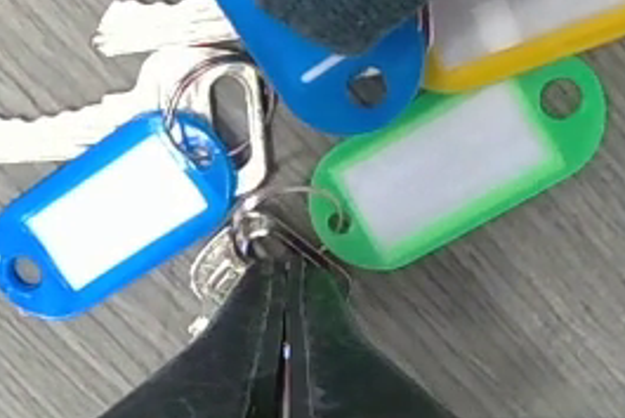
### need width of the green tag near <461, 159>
2 centimeters

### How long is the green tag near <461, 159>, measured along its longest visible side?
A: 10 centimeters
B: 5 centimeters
B

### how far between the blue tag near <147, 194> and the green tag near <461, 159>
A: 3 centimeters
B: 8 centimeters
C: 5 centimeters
C

